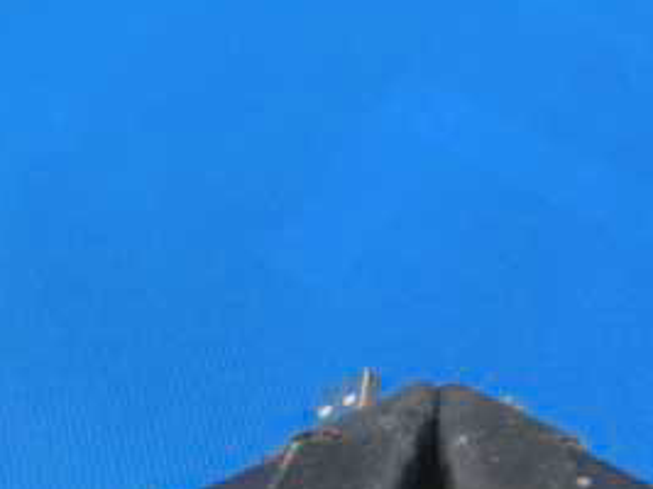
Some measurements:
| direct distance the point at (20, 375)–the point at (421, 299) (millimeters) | 77 |
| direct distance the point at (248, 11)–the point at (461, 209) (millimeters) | 77 |
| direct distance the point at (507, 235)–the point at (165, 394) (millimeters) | 78 |
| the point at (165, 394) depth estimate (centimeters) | 29.4 |
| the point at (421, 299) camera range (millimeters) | 309 |
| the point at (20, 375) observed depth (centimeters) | 29.4 |
